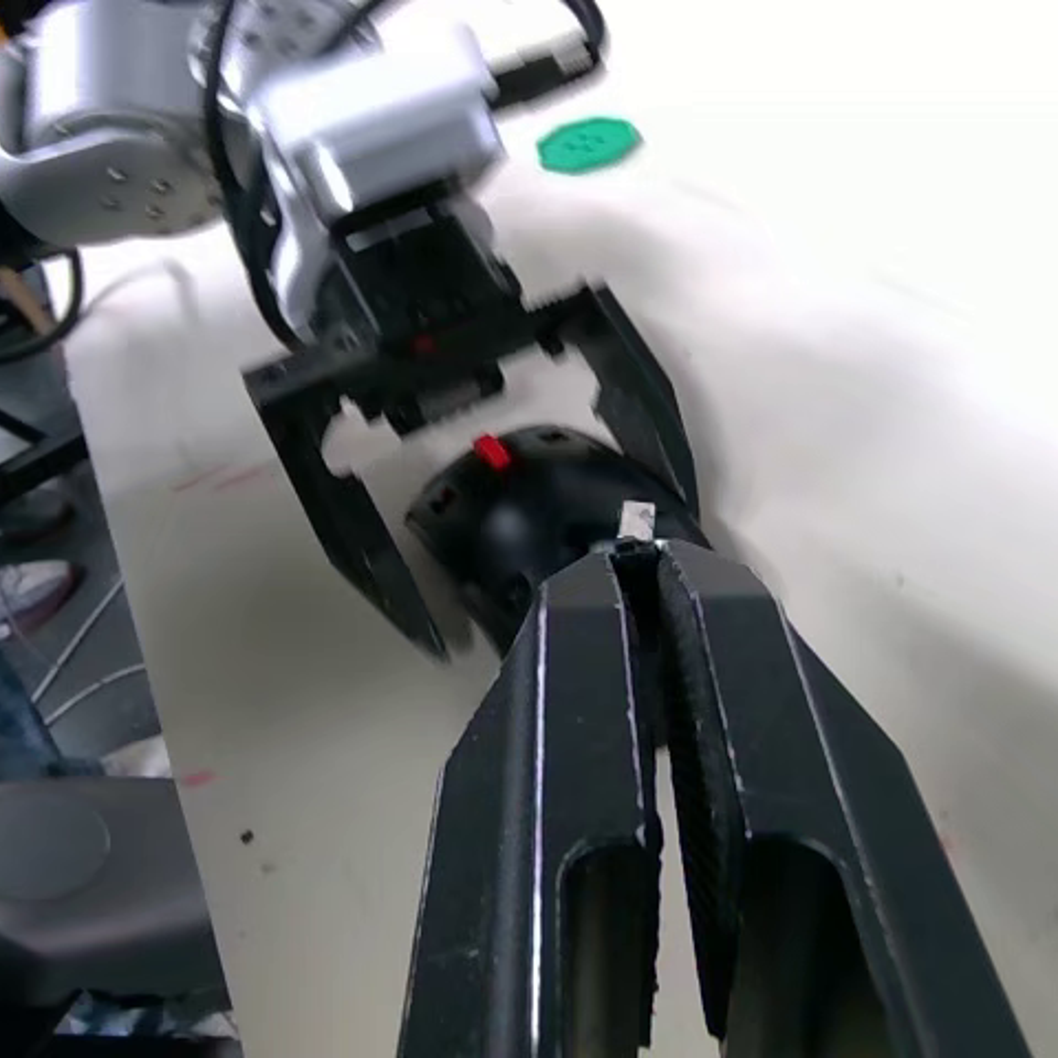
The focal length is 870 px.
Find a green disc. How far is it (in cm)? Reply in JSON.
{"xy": [587, 144], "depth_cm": 39.5}
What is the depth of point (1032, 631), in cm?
19.3
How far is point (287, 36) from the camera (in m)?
0.233
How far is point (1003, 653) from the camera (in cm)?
19.1
